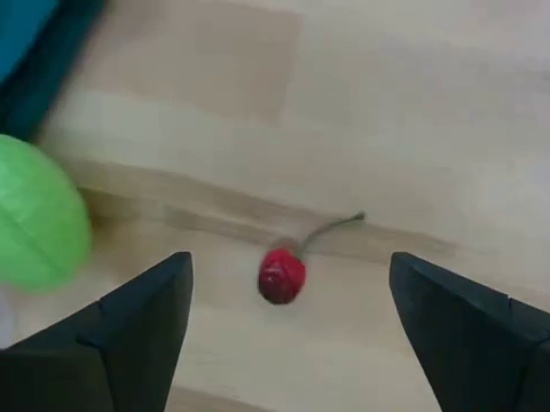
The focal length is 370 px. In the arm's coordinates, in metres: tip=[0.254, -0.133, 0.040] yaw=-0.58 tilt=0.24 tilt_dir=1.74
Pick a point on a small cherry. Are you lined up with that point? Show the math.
Small cherry: at (282, 275)
Going straight down, the gripper lands at: (312, 226)
Offset right in the image ≈ -0.010 m
Offset up in the image ≈ -0.015 m
Image right, in the arm's axes = (cos(yaw), sin(yaw)) = (cos(-0.58), sin(-0.58)) = (0.836, -0.548)
Image up, in the arm's axes = (-sin(yaw), cos(yaw)) = (0.548, 0.836)
Move = offset right · image right + offset up · image up = -0.010 · (0.836, -0.548) + (-0.015) · (0.548, 0.836) = (-0.017, -0.007) m
New position = tip + move = (0.254, -0.133) + (-0.017, -0.007) = (0.237, -0.140) m
Length of the move = √((-0.017)² + (-0.007)²) = 0.018 m
Lined up (within 0.02 m)? 0.018 < 0.02, so yes
